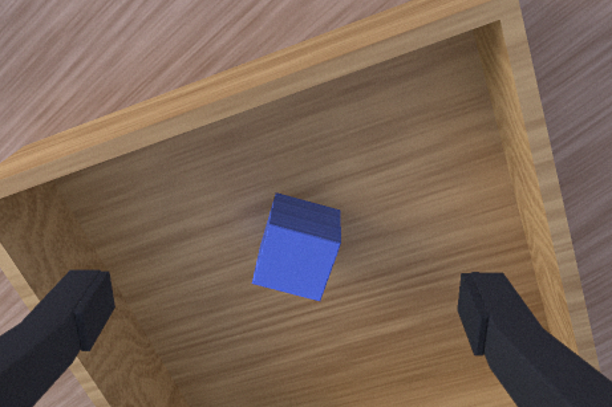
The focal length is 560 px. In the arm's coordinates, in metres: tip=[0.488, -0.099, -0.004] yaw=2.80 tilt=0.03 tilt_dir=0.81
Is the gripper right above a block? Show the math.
Block: at (298, 247)
Spot straight below the gripper: (300, 159)
Offset right in the image ≈ 0.000 m
Offset up in the image ≈ -0.024 m
Image right, in the arm's axes = (cos(yaw), sin(yaw)) = (cos(2.80), sin(2.80)) = (-0.942, 0.335)
Image up, in the arm's axes = (-sin(yaw), cos(yaw)) = (-0.335, -0.942)
Move = offset right · image right + offset up · image up = 0.000 · (-0.942, 0.335) + (-0.024) · (-0.335, -0.942) = (0.008, 0.023) m
Goal = tip + move = (0.488, -0.099) + (0.008, 0.023) = (0.496, -0.076) m
Length of the move = √(0.008² + 0.023²) = 0.024 m
Lined up (within 0.02 m)? 0.024 ≥ 0.02, so no
